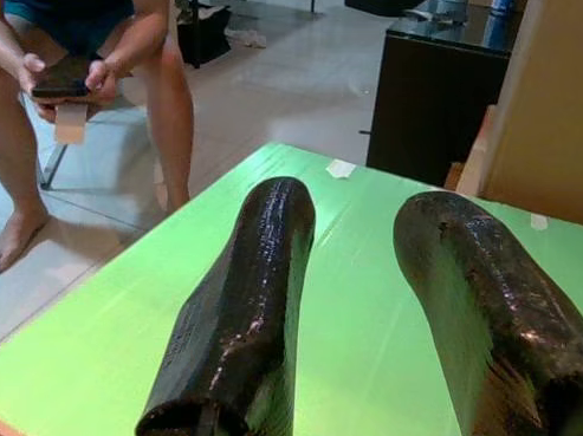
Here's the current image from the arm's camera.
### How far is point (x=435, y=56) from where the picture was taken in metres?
0.948 m

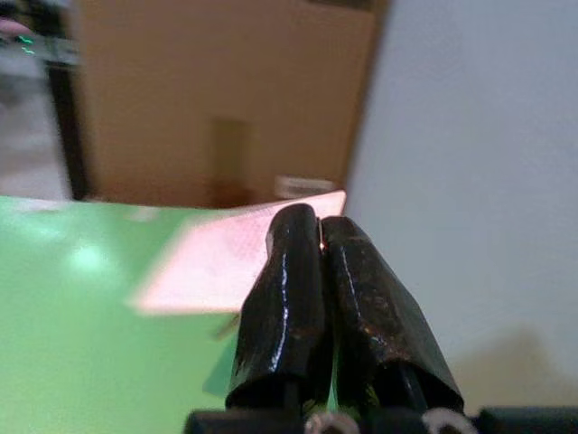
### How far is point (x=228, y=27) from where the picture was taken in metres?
0.380 m

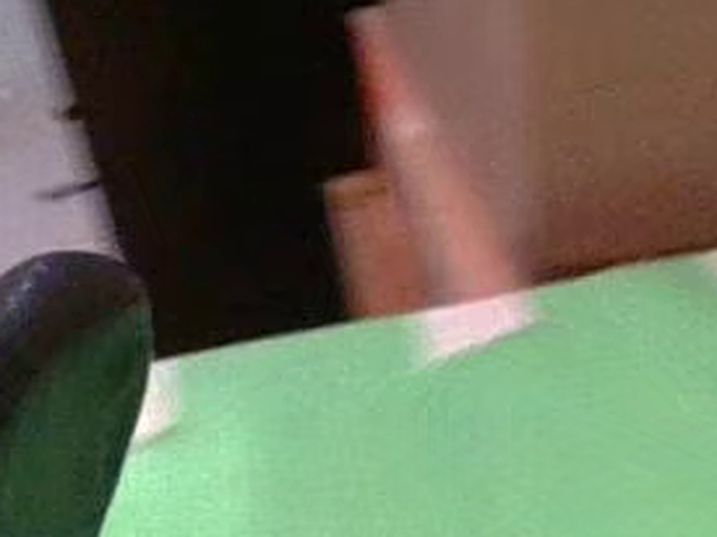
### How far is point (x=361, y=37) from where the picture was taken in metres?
0.842 m

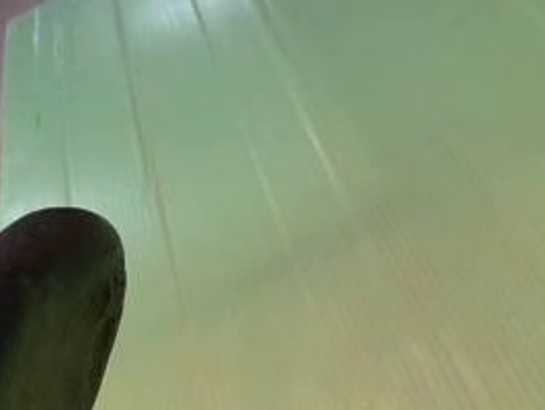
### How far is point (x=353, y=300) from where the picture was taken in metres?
0.271 m

